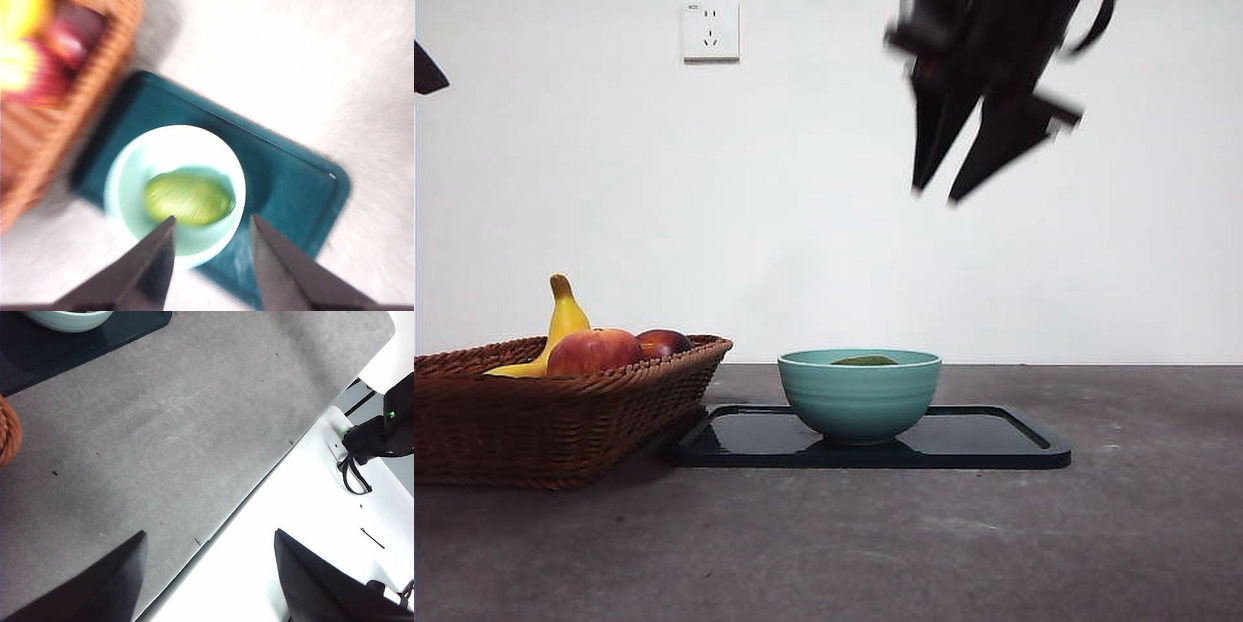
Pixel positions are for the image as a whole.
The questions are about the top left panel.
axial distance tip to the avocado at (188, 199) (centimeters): 11.5
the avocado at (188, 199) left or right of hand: left
